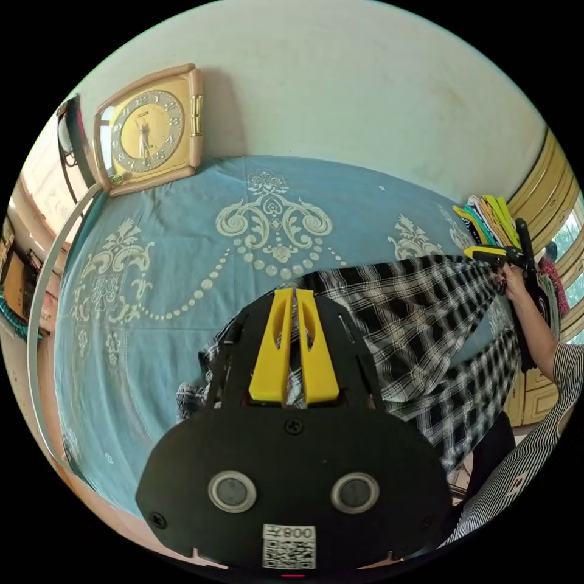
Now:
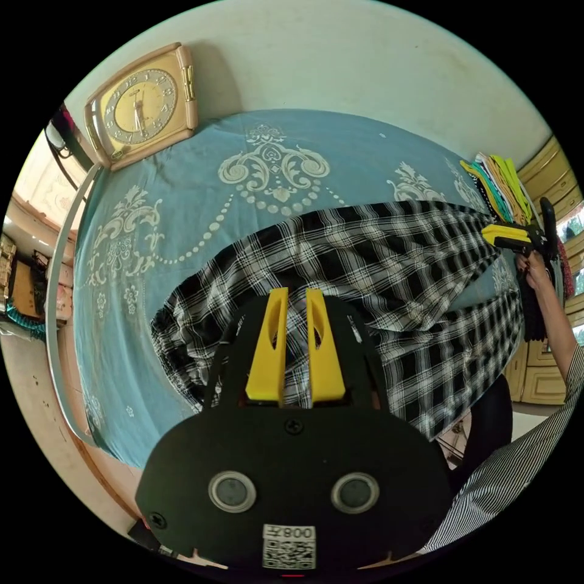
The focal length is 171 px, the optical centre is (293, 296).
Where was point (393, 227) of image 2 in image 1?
[395, 288]
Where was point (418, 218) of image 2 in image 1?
[419, 276]
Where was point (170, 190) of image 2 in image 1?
[163, 233]
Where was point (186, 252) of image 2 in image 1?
[174, 310]
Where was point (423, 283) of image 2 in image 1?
[424, 346]
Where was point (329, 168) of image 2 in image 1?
[331, 225]
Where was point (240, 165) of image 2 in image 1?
[239, 215]
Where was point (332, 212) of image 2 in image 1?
[334, 273]
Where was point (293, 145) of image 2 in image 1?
[295, 198]
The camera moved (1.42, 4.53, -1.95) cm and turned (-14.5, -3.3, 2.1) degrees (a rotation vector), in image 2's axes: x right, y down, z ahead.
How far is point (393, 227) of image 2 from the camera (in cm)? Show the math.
In image 1: (395, 288)
Lens distortion: too large to triangulate
Depth ≈ 30.6 cm
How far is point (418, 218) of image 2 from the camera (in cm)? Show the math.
In image 1: (419, 276)
Lens distortion: too large to triangulate
Depth ≈ 31.9 cm
